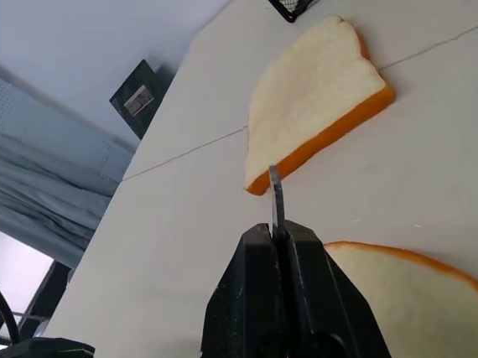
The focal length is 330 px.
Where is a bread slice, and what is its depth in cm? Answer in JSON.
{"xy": [322, 88], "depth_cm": 22.0}
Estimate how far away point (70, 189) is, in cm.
120.0
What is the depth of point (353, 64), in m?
0.21
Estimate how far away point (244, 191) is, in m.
0.26
